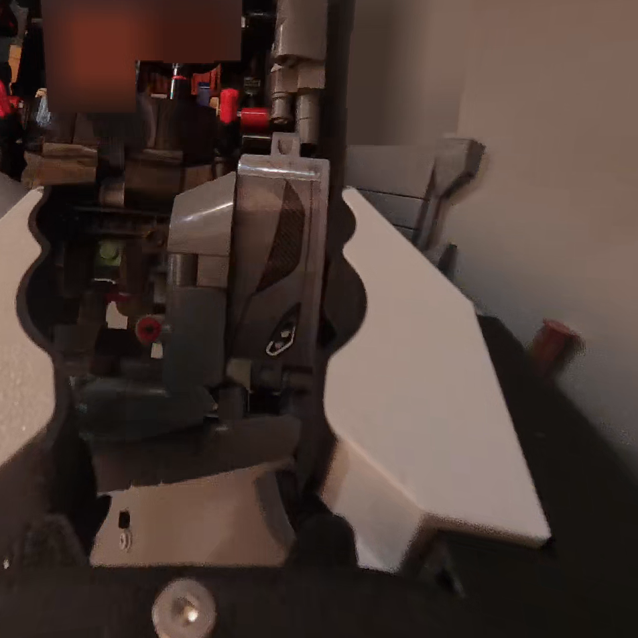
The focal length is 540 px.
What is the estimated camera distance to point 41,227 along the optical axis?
0.355ft

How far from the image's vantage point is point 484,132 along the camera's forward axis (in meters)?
0.142

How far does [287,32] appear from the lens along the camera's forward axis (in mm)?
143

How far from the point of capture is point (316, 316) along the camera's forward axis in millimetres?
134

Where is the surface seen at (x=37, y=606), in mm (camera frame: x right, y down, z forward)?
(-26, 26, 49)

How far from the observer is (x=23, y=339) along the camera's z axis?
0.252ft

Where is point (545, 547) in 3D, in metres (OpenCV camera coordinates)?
(0.022, 0.024, 0.071)

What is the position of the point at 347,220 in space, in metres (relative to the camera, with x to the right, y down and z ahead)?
(0.004, -0.023, 0.120)

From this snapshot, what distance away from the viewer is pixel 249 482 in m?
0.203

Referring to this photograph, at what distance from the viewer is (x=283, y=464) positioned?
0.185 meters

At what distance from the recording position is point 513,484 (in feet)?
0.249

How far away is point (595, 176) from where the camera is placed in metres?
0.123
